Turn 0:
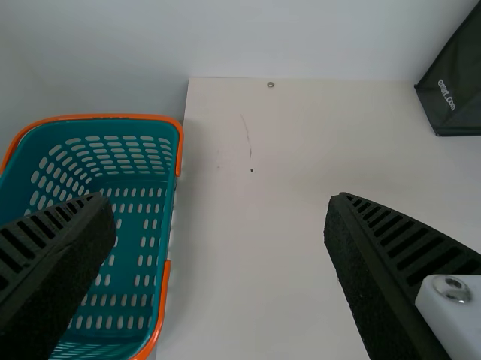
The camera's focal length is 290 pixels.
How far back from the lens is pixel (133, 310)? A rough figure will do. Approximately 52 cm.
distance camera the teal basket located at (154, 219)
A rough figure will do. The teal basket located at (154, 219) sits about 61 cm away.
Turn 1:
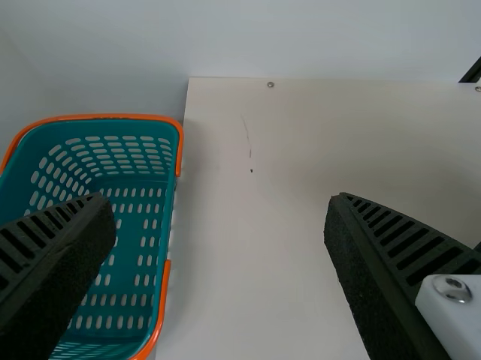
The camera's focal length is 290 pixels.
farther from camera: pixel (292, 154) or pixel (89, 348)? I'd go with pixel (292, 154).
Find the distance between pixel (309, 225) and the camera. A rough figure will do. The camera is 46 cm from pixel (309, 225).
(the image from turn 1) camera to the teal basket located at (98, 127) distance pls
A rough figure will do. 52 cm from the camera.
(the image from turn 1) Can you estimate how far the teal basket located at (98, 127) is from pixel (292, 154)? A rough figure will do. I get 35 cm.
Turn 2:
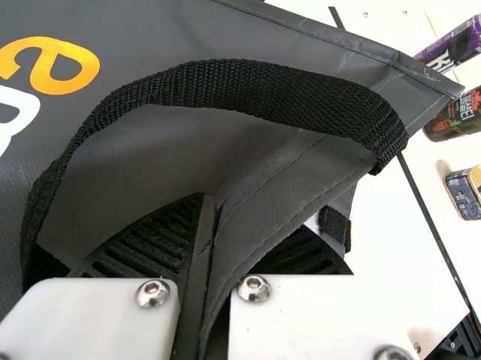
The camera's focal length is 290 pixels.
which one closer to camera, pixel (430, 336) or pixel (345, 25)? Pixel (430, 336) is in front.
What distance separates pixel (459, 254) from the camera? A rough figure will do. Roughly 52 cm.
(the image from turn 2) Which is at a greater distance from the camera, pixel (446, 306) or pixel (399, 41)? Pixel (399, 41) is further away.
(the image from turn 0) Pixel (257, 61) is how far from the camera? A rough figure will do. That's 58 cm.
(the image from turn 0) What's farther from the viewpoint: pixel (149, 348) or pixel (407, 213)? That would be pixel (407, 213).
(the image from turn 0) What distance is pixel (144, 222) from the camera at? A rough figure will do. 61 cm.
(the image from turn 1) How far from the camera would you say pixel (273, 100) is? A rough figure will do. It's about 59 cm away.
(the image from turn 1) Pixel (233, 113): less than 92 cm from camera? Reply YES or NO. YES
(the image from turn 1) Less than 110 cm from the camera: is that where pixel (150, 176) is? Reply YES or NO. YES
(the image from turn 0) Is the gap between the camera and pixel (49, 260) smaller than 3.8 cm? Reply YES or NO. NO
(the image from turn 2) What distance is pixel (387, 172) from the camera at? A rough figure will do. Somewhere near 49 cm.
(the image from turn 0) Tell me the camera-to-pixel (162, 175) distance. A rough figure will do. The depth is 63 cm.
